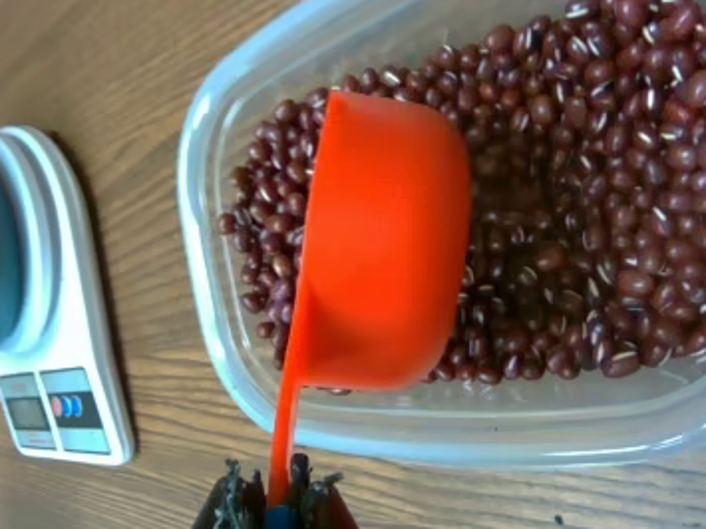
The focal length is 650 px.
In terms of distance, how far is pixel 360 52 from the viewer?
17.7 centimetres

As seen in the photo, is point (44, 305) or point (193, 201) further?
point (44, 305)

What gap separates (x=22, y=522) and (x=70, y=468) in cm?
11.8

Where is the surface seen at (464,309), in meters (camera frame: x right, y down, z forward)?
(0.031, 0.013, 0.183)

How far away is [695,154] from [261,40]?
110 mm

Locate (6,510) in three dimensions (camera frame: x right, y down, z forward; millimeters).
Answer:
(-295, 210, 519)

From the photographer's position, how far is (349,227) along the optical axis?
0.123 m

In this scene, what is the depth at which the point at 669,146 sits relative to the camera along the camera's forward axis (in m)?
0.158

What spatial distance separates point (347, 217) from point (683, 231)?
0.269ft

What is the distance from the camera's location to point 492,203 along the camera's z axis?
187 mm

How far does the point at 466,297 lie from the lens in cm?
18.4

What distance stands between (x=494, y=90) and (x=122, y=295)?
263 mm

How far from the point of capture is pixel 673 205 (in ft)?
0.509

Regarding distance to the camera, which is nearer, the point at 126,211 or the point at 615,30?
the point at 615,30

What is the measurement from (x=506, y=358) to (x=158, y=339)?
0.759 ft

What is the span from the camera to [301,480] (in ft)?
0.285

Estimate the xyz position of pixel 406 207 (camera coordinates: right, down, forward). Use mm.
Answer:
(10, -11, 124)

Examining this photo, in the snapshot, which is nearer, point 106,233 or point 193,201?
point 193,201

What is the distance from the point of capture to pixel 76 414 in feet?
1.252

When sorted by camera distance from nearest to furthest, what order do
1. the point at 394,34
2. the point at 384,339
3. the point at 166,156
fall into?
1. the point at 384,339
2. the point at 394,34
3. the point at 166,156

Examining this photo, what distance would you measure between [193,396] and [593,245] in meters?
0.232

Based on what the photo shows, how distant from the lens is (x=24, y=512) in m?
0.494

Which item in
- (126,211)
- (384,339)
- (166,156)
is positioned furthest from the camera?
(126,211)
